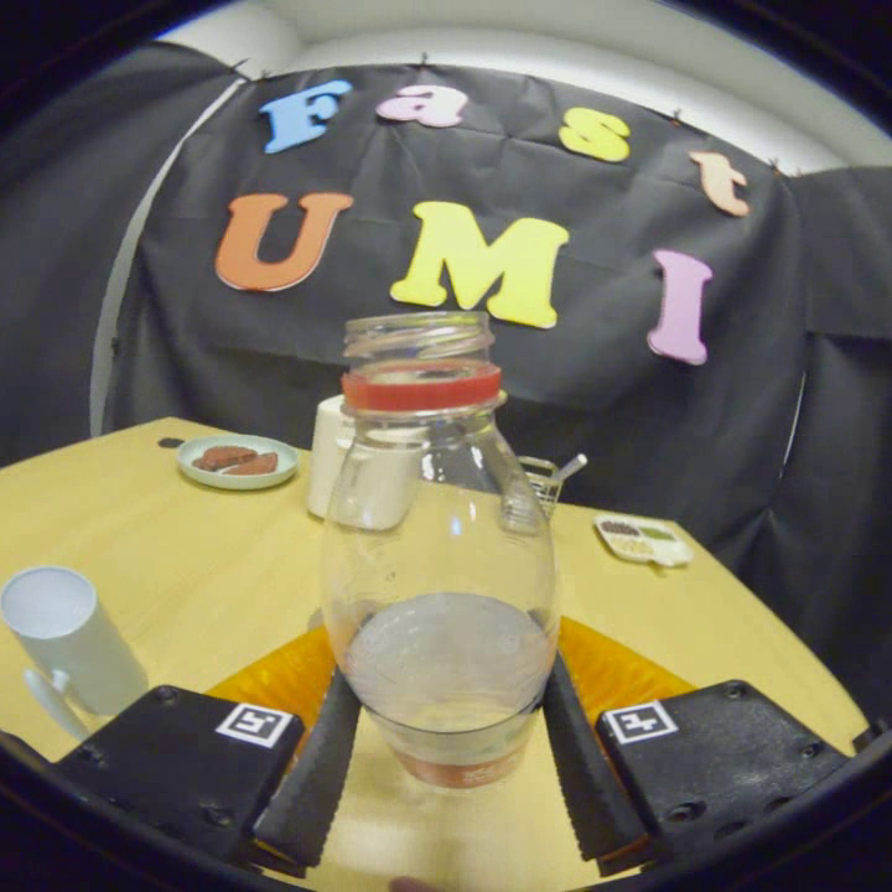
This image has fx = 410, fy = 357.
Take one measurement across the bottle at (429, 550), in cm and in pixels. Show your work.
Actual span ~ 5.4 cm
Opposite edges: (323, 550), (551, 550)
Apparent span = 551 - 323 = 228 px
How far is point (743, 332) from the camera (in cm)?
73.4
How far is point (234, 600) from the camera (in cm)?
32.8
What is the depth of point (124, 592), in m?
0.284
